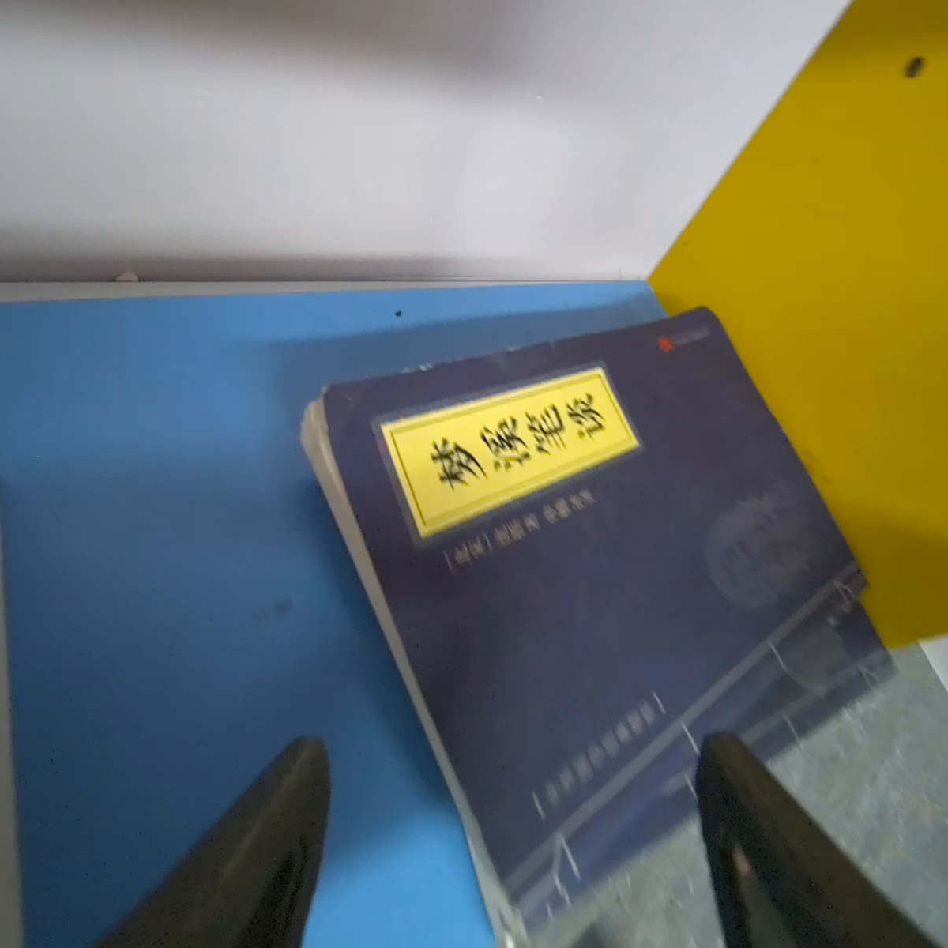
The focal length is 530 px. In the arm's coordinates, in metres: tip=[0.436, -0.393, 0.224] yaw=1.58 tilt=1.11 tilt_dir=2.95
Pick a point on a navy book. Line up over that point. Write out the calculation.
Navy book: at (605, 561)
Where the gripper would land: (414, 797)
Gap right in the image ≈ 0.047 m
Gap up in the image ≈ 0.058 m
Image right, in the arm's axes = (cos(yaw), sin(yaw)) = (cos(1.58), sin(1.58)) = (-0.009, 1.000)
Image up, in the arm's axes = (-sin(yaw), cos(yaw)) = (-1.000, -0.009)
Move = gap right × image right + gap up × image up = 0.047 × (-0.009, 1.000) + 0.058 × (-1.000, -0.009) = (-0.058, 0.046) m
Target = tip + move = (0.436, -0.393) + (-0.058, 0.046) = (0.378, -0.347) m
Length of the move = √((-0.058)² + 0.046²) = 0.074 m
Lined up already (within 0.02 m)? 0.074 ≥ 0.02, so no
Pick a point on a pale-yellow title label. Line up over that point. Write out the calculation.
Pale-yellow title label: at (479, 452)
Where the gripper would land: (414, 797)
Gap right in the image ≈ 0.002 m
Gap up in the image ≈ 0.079 m
Image right, in the arm's axes = (cos(yaw), sin(yaw)) = (cos(1.58), sin(1.58)) = (-0.009, 1.000)
Image up, in the arm's axes = (-sin(yaw), cos(yaw)) = (-1.000, -0.009)
Move = gap right × image right + gap up × image up = 0.002 × (-0.009, 1.000) + 0.079 × (-1.000, -0.009) = (-0.079, 0.001) m
Target = tip + move = (0.436, -0.393) + (-0.079, 0.001) = (0.357, -0.392) m
Length of the move = √((-0.079)² + 0.001²) = 0.079 m
Lined up already (within 0.02 m)? 0.079 ≥ 0.02, so no
